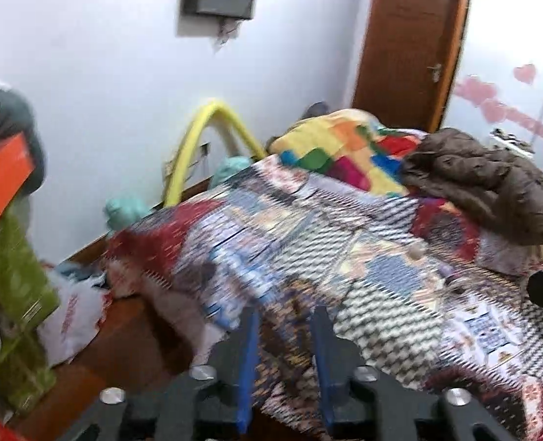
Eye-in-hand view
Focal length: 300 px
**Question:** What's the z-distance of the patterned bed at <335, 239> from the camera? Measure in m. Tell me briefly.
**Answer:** From where the picture was taken, the patterned bed at <335, 239> is about 0.66 meters away.

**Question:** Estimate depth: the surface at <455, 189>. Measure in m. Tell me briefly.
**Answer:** The surface at <455, 189> sits 0.73 meters from the camera.

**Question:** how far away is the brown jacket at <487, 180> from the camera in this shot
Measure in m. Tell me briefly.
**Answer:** Relative to the camera, the brown jacket at <487, 180> sits at a depth of 0.66 meters.

